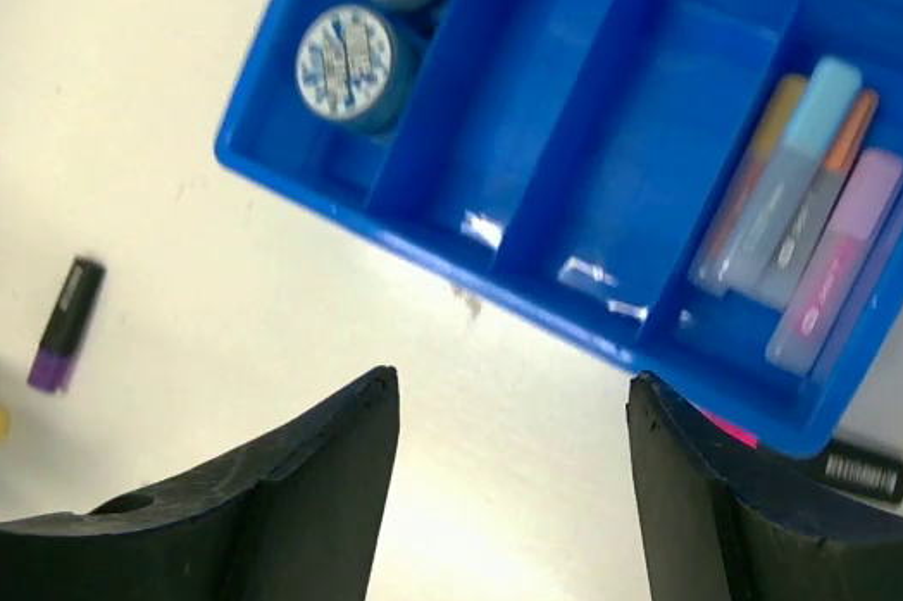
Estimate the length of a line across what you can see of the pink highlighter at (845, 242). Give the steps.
Real span ≈ 11.6 cm
Opposite edges: (784, 367), (889, 154)
Span in pixels = √((889 − 784)² + (367 − 154)²) = 237 px
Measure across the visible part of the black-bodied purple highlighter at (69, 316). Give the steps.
Real span ≈ 10.7 cm
Opposite edges: (43, 391), (90, 260)
Span in pixels = √((90 − 43)² + (391 − 260)²) = 139 px
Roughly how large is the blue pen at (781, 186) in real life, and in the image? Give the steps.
Real span ≈ 11.8 cm
Opposite edges: (731, 286), (845, 62)
Span in pixels = √((845 − 731)² + (286 − 62)²) = 251 px
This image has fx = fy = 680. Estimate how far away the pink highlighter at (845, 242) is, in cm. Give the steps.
Depth = focal length × real span ÷ span in pixels = 680 × 11.6 ÷ 237 = 33.3 cm
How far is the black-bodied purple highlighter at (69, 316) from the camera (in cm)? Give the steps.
Depth = focal length × real span ÷ span in pixels = 680 × 10.7 ÷ 139 = 52.3 cm
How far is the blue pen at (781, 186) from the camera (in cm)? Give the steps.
Depth = focal length × real span ÷ span in pixels = 680 × 11.8 ÷ 251 = 32.0 cm
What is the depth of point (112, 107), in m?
0.51
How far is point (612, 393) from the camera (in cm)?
38.6
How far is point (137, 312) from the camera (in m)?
0.50
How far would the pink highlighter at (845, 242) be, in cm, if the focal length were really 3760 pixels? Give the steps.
Depth = focal length × real span ÷ span in pixels = 3760 × 11.6 ÷ 237 = 184.0 cm
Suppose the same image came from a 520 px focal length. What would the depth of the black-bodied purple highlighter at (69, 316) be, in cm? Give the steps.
Depth = focal length × real span ÷ span in pixels = 520 × 10.7 ÷ 139 = 40.0 cm
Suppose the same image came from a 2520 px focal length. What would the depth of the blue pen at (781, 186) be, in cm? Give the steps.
Depth = focal length × real span ÷ span in pixels = 2520 × 11.8 ÷ 251 = 118.5 cm
